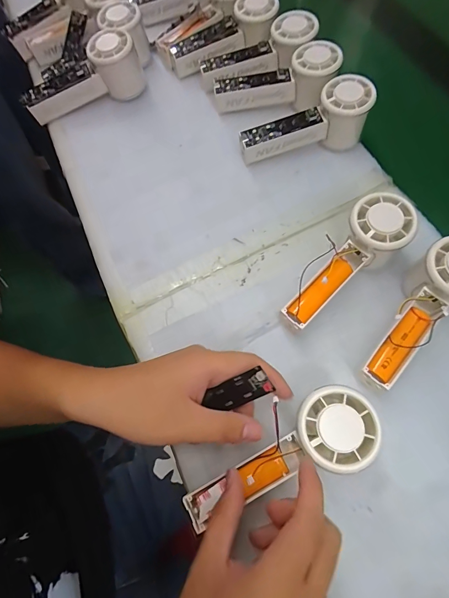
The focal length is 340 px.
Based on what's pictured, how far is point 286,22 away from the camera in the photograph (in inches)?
16.80

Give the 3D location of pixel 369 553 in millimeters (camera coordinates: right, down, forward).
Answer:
(109, 191, 257)

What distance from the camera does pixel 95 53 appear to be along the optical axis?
409 millimetres

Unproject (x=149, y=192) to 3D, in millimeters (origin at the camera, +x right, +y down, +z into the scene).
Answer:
(-87, -124, 398)

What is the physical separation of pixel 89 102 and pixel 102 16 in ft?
0.34

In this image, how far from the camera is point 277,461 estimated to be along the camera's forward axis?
0.26m

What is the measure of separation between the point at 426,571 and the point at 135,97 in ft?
1.91

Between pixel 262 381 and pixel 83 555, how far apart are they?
0.31 meters

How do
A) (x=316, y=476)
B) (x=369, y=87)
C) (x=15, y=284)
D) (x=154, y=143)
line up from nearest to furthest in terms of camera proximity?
(x=316, y=476), (x=369, y=87), (x=154, y=143), (x=15, y=284)

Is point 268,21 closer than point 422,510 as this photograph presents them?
No

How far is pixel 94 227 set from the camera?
0.38m

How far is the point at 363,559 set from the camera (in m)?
0.26

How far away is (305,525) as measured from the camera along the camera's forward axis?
0.649 ft

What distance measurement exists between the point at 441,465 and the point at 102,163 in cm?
46.5

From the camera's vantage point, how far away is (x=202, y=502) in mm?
250

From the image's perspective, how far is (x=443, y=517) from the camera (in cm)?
26.7

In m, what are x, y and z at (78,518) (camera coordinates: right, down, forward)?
(-0.168, 0.253, 0.394)

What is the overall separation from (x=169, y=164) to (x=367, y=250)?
248 mm

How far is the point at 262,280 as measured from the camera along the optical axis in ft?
1.15

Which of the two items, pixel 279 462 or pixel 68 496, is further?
pixel 68 496

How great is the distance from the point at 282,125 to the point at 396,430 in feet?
1.09

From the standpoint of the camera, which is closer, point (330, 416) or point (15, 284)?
point (330, 416)

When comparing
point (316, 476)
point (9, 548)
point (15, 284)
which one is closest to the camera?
point (316, 476)
